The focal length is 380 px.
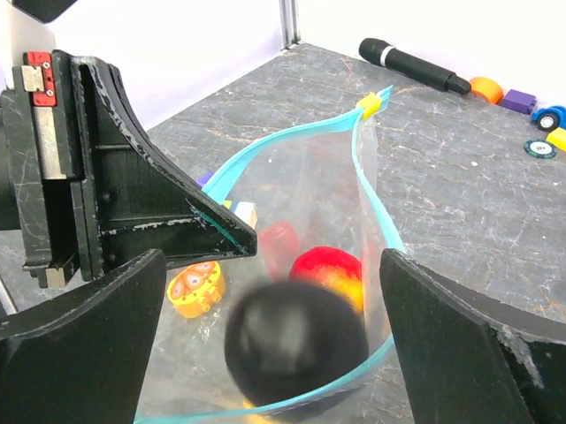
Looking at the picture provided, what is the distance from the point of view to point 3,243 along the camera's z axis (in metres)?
0.52

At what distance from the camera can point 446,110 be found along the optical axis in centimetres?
61.9

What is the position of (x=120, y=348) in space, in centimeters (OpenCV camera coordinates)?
(-4.5, 3.8, 10.5)

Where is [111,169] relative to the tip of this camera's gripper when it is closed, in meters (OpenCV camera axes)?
(-0.075, -0.037, 0.026)

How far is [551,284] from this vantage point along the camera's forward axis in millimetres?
401

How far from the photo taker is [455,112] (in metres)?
0.61

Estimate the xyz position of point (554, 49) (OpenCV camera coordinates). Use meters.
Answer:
(0.388, -0.233, 0.547)

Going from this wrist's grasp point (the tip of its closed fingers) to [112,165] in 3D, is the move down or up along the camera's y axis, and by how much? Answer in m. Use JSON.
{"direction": "up", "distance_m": 0.039}

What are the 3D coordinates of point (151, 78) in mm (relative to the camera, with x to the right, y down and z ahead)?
(-246, -251, 710)

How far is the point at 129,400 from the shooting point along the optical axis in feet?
0.36

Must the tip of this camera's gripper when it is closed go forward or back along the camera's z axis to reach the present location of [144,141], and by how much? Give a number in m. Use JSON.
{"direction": "forward", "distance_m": 0.030}

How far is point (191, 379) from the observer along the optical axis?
1.220 ft

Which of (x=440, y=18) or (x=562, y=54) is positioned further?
(x=440, y=18)

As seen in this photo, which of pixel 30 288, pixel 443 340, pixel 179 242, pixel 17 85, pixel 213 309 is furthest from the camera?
pixel 30 288

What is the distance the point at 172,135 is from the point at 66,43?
20.7 centimetres

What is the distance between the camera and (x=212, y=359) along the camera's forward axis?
38.3 centimetres

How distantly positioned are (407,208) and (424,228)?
0.04m

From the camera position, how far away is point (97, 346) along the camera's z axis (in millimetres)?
91

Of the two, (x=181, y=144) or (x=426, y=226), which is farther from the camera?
(x=181, y=144)

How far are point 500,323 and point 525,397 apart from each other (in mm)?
16

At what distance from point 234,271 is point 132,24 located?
0.47 meters

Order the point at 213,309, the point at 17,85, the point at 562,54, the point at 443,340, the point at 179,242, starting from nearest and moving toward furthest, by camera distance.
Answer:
the point at 443,340 → the point at 17,85 → the point at 179,242 → the point at 213,309 → the point at 562,54

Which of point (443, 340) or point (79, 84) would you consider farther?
point (79, 84)

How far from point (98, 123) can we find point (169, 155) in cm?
46.1

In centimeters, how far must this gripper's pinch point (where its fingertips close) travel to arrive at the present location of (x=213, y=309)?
29.5

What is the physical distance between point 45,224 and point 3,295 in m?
0.40

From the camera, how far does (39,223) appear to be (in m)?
0.15
